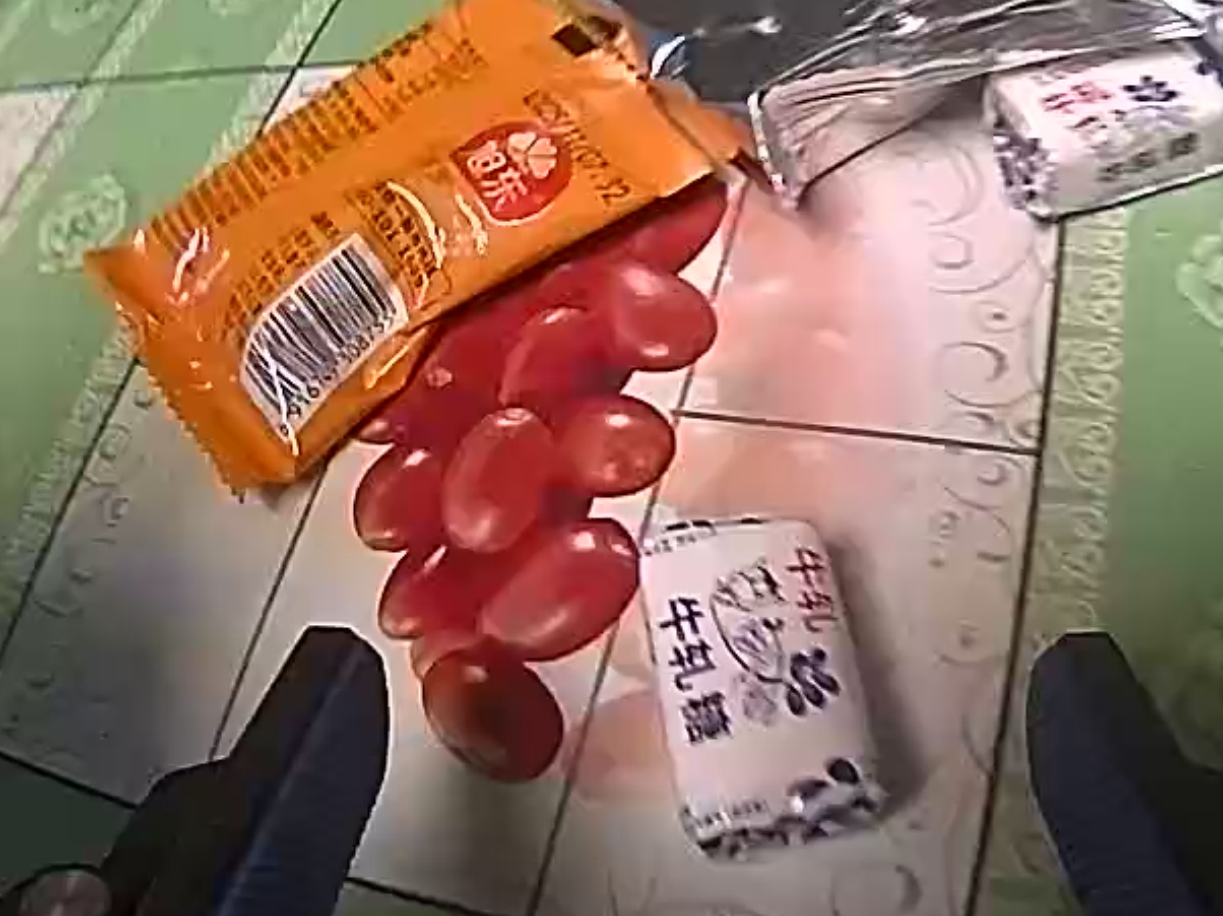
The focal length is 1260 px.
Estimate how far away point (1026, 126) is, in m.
0.162
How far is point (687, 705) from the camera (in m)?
0.123
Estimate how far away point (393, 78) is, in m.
0.201
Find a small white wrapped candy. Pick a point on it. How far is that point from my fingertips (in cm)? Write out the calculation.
Where the fingertips would meet: at (712, 671), depth ~ 12.9 cm
Small white wrapped candy: at (773, 687), depth ~ 12.2 cm
Ahead = object depth - fingertip depth = 12.2 - 12.9 = -0.7 cm
Right of the fingertips ~ 0.6 cm
Down from the fingertips ~ 0.0 cm
Total distance = sqrt(ahead**2 + right**2 + down**2) = sqrt((-0.7)**2 + 0.6**2 + 0.0**2) = 0.9 cm
